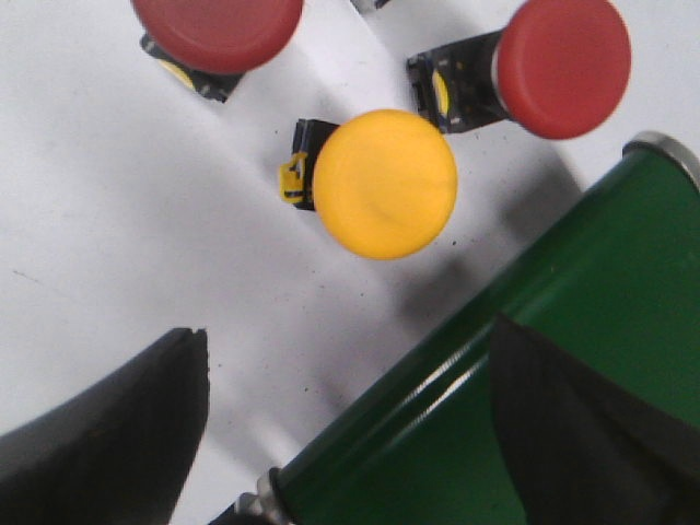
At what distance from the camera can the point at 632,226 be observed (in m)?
0.16

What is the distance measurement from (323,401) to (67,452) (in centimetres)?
16.4

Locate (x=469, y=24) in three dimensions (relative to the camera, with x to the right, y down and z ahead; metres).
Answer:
(0.046, -0.083, 0.211)

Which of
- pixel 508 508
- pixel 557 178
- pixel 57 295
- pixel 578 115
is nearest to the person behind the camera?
pixel 578 115

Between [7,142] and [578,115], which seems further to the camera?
[7,142]

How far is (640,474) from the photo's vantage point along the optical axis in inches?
2.72

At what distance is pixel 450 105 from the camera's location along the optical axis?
174 millimetres

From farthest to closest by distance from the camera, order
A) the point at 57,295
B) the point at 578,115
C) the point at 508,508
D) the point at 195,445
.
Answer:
the point at 57,295
the point at 508,508
the point at 578,115
the point at 195,445

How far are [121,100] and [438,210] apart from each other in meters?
0.12

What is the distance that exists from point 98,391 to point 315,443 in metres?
0.09

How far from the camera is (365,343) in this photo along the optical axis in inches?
8.82

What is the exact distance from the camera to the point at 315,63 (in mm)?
199

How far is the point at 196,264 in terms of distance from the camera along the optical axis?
20.2 cm

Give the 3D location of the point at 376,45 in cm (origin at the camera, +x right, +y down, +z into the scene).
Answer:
(1.0, -7.3, 20.3)

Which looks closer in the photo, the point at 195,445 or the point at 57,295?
the point at 195,445

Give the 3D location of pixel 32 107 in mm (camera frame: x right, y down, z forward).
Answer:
(-106, -43, 179)

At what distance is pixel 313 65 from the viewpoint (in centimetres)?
19.9

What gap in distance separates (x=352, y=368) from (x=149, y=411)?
5.59 inches

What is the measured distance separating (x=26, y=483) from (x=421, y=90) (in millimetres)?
173

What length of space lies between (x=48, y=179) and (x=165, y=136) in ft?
0.14

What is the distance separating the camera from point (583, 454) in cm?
8.3

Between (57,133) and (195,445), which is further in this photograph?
(57,133)

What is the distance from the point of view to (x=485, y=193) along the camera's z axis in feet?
0.73
